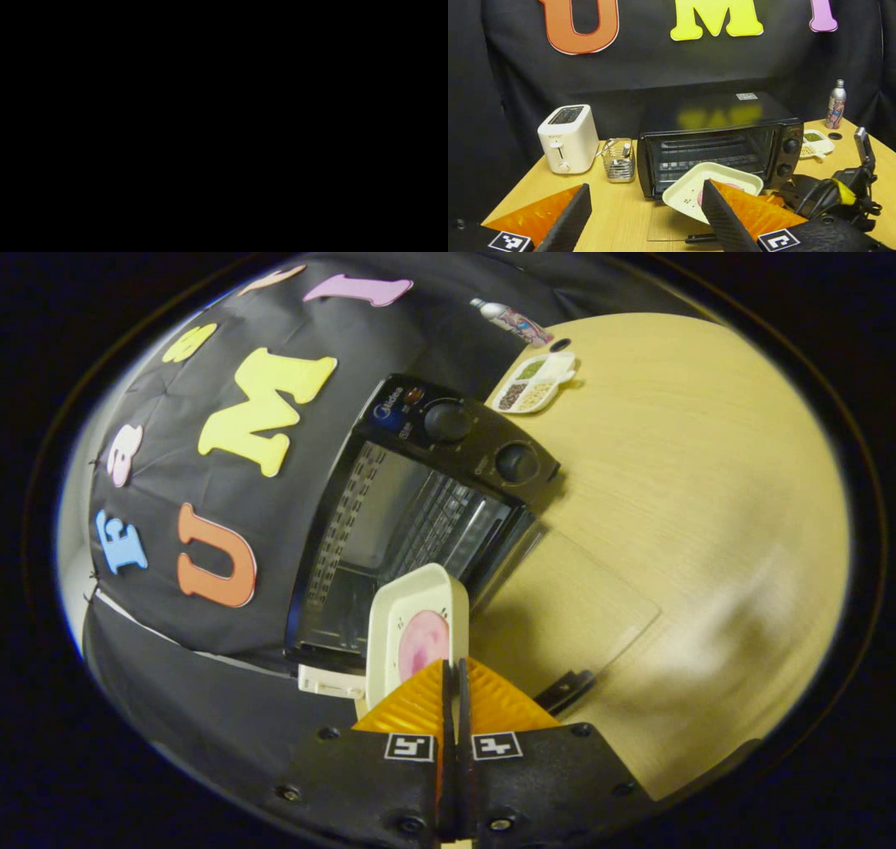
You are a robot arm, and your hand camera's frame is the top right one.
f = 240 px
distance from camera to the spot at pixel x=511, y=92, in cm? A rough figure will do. 71 centimeters
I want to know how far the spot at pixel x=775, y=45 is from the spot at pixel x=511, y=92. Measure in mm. 986 millimeters
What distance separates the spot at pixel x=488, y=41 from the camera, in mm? 583 millimeters
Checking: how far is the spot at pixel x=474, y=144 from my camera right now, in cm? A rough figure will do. 57 centimeters
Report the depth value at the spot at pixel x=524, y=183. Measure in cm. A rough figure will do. 51 centimeters
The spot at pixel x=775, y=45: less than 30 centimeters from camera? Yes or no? No
